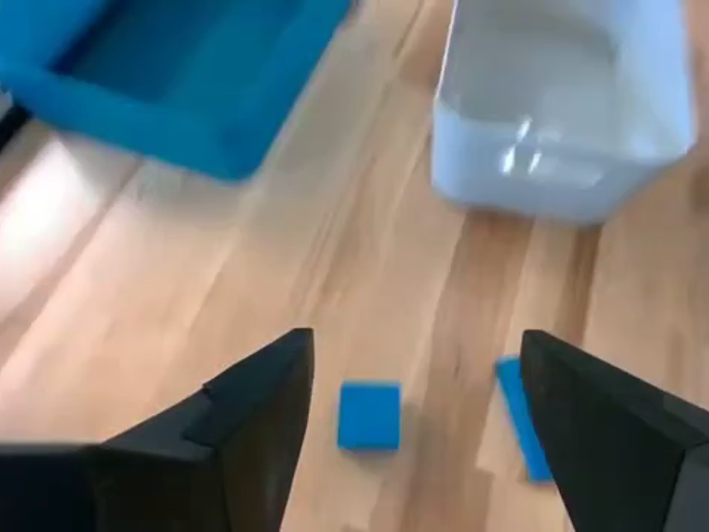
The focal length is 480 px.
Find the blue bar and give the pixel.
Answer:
[523,421]

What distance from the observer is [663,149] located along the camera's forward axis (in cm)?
26.0

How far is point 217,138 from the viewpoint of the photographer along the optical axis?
279 millimetres

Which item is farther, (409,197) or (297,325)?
(409,197)

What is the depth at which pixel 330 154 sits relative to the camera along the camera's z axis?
1.108 ft

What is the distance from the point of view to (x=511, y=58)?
0.369 m

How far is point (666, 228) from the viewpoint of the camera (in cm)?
30.5

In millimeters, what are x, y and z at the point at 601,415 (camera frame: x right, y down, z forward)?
(39, 24, 72)

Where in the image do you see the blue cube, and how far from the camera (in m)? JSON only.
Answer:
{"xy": [368, 417], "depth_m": 0.240}

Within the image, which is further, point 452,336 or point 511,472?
point 452,336

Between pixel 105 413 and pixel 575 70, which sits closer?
pixel 105 413

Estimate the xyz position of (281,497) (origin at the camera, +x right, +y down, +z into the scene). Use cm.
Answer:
(-1.3, 4.0, 8.4)

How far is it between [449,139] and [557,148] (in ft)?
0.186

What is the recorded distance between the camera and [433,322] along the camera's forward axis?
0.283 meters

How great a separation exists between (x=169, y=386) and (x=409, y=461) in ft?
0.459

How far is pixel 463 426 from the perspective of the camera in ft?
0.847

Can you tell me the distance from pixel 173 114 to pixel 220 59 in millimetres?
130

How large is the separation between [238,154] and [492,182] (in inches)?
6.20

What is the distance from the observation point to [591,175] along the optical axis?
0.828ft
